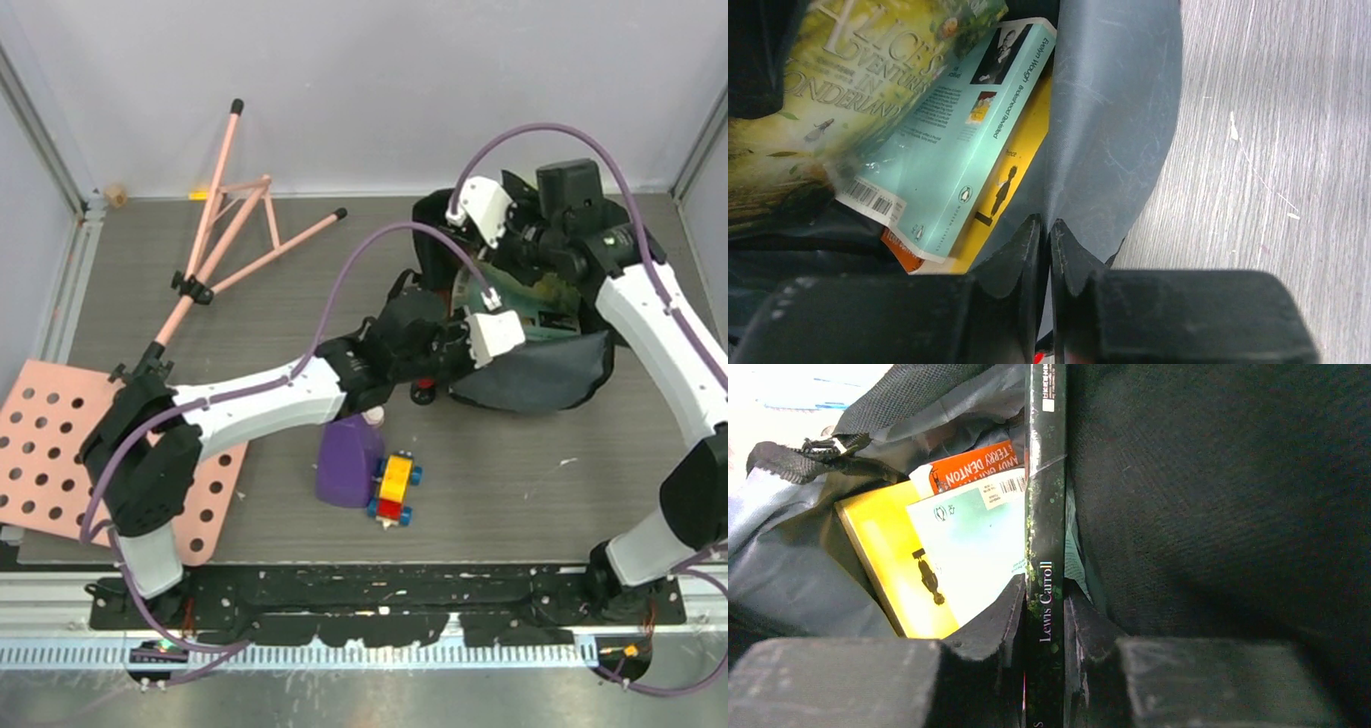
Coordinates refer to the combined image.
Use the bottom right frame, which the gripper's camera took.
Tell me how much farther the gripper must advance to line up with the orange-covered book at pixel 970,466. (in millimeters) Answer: 142 millimeters
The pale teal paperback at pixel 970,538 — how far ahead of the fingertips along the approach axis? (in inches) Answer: 3.3 inches
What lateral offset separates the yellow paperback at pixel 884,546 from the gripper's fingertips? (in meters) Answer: 0.129 meters left
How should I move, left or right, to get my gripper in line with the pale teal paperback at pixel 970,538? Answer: left
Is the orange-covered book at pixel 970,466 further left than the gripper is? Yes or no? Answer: yes
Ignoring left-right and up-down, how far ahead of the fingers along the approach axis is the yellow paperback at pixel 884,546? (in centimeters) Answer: 8.2 centimeters
